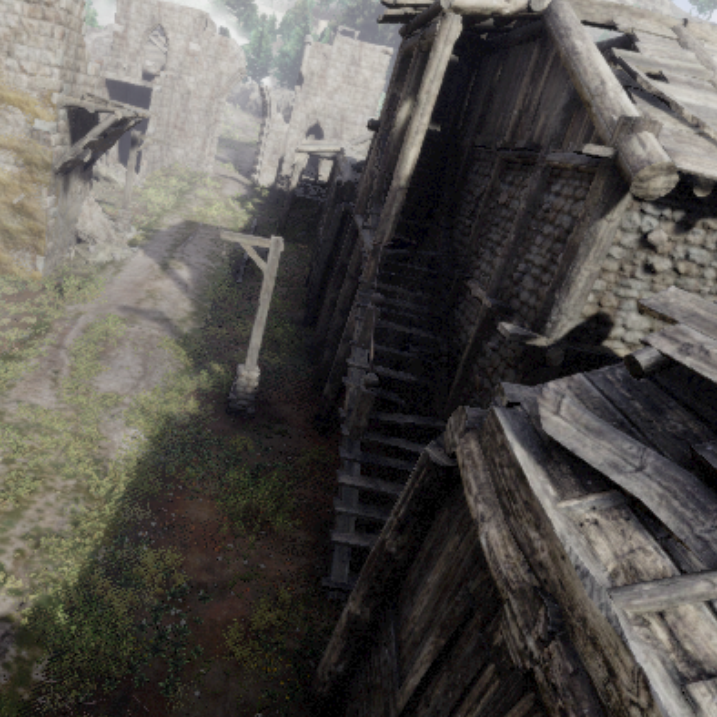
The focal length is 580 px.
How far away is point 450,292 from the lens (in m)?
14.4

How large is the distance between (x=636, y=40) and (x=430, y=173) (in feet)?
22.2

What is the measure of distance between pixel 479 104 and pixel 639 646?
1518 cm

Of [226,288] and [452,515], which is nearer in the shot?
[452,515]

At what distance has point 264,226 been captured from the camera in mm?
33186

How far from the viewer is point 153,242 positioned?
84.5 feet

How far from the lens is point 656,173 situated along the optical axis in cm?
817

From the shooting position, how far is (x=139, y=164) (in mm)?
39086

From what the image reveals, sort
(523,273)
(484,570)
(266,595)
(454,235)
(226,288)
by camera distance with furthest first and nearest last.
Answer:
(226,288)
(454,235)
(523,273)
(266,595)
(484,570)

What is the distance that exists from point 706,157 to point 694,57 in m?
4.31

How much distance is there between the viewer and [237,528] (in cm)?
1152

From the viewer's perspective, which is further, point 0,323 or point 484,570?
point 0,323

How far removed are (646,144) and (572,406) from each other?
16.1 feet

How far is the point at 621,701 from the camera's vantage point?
11.3 ft

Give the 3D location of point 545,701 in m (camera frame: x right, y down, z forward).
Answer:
(1.11, 2.08, 3.89)

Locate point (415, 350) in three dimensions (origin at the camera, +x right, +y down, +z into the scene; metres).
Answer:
(1.24, -0.23, 13.67)

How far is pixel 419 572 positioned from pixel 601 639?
10.3 ft

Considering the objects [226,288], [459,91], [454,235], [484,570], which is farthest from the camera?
[226,288]

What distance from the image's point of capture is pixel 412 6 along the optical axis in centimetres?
1291

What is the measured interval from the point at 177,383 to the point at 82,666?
8.73m

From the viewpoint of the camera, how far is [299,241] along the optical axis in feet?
107

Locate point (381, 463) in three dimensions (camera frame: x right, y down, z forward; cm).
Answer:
(38, 204, 1190)
